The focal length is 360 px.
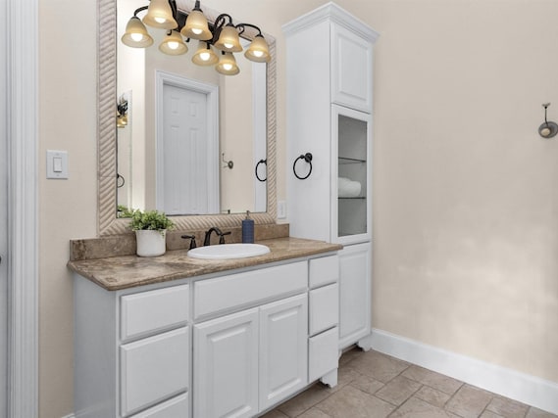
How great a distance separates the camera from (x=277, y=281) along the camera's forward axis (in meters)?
1.71

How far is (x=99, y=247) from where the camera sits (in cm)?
164

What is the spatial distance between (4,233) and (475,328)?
2.46 m

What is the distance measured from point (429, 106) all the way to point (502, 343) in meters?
1.49

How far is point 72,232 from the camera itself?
62.2 inches

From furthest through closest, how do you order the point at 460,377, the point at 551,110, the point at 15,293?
1. the point at 460,377
2. the point at 551,110
3. the point at 15,293

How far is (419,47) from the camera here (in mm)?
2335

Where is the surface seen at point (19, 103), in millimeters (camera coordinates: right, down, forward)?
(-1044, -426, 1444)

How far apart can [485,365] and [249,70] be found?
90.1 inches

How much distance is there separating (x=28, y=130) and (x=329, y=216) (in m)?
1.59

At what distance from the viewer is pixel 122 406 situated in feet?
4.04

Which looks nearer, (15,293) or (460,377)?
(15,293)

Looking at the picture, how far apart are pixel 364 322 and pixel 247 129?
5.09 feet

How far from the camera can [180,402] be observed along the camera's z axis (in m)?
1.37

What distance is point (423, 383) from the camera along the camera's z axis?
214cm

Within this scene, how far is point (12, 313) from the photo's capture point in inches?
57.4

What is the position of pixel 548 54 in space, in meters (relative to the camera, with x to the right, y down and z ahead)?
(1.40, -0.80, 1.84)

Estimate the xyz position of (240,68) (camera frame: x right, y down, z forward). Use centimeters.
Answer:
(-24, -89, 225)

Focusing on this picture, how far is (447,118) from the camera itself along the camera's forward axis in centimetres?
221

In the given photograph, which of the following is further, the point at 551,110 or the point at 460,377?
the point at 460,377

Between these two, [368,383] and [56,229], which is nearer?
[56,229]

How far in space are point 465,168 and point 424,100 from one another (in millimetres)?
528

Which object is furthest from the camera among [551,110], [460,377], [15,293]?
[460,377]
